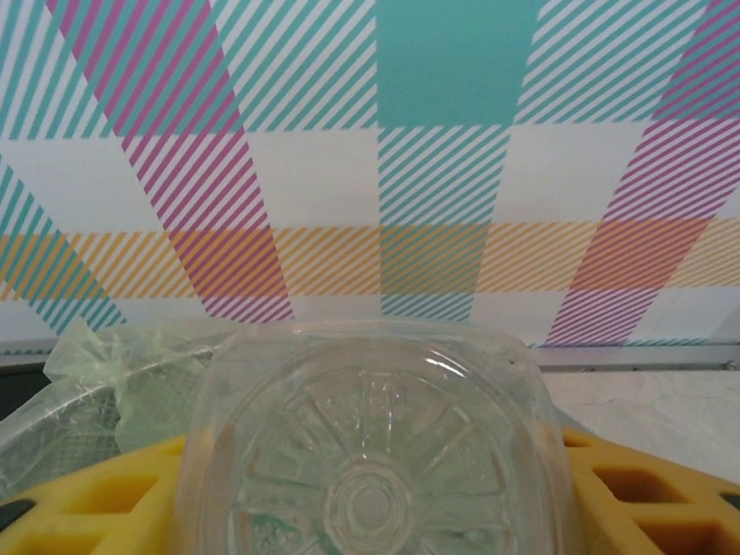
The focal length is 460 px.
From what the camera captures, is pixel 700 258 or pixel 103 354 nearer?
pixel 103 354

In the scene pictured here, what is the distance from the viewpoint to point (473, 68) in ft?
0.868

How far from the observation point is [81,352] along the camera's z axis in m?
0.156

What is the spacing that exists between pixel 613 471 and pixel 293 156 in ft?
0.926

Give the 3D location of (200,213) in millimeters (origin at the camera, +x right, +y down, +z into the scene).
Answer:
(-128, -51, 353)

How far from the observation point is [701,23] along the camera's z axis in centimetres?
24.5

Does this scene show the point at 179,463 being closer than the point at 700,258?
Yes

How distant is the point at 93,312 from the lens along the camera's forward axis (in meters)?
0.455

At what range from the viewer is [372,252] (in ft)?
1.265

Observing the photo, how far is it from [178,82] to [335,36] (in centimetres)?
10.0

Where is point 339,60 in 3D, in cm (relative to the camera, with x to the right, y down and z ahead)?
(-1.5, -12.6, 26.1)

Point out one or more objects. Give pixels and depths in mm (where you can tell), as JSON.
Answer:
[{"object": "clear bottle", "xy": [370, 451]}, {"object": "bin liner", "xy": [104, 359], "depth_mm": 151}]

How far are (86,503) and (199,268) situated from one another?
0.356 meters

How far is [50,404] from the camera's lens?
14.8 centimetres

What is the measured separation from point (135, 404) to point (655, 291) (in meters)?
0.446

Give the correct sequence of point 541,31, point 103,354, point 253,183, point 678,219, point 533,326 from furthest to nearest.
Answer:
point 533,326 → point 678,219 → point 253,183 → point 541,31 → point 103,354

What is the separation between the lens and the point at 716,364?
1.549 feet

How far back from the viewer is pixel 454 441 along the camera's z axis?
8.7 cm
